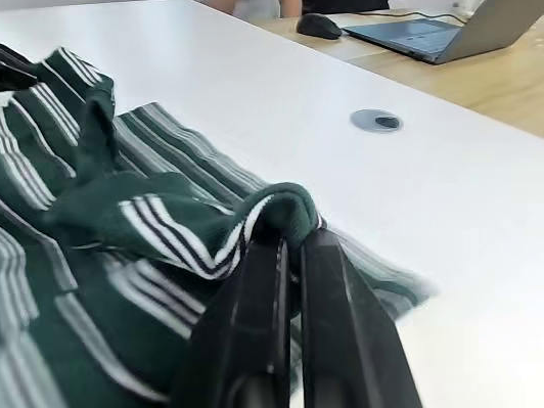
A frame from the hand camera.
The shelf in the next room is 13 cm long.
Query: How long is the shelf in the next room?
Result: 13 cm
Query: From where the camera stands, is the spot at <338, 117> or the mouse at <318, 27> closer?
Result: The spot at <338, 117> is closest.
Query: distance the mouse at <318, 27> and the spot at <349, 59>
[inches]
Result: Just about 6.9 inches.
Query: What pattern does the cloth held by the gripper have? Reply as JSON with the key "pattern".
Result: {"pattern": "stripes"}
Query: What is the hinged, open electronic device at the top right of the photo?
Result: A laptop
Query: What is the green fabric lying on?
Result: A white table
Query: Does the spot at <36, 155> or the spot at <356, 66> sit farther from the camera?
Result: That would be the spot at <356, 66>.
